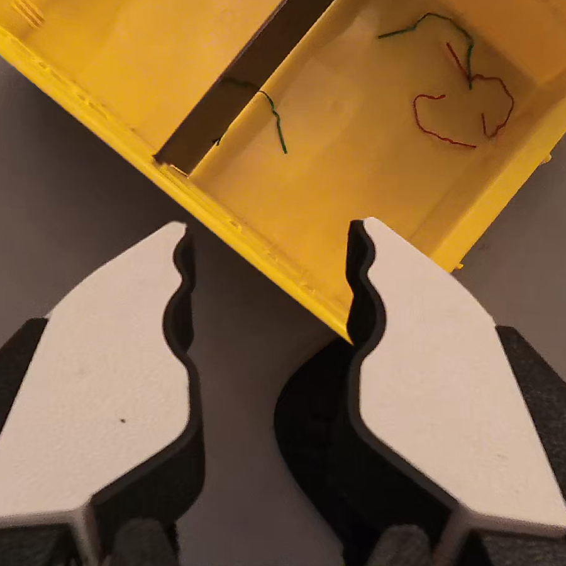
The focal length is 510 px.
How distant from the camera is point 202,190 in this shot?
1.015ft

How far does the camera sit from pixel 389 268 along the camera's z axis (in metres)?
0.108

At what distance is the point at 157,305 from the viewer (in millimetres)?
95

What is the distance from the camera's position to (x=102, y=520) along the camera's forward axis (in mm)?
64

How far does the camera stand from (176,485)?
0.073 metres

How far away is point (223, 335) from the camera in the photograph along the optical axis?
0.318 meters

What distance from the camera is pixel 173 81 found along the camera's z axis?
12.11 inches
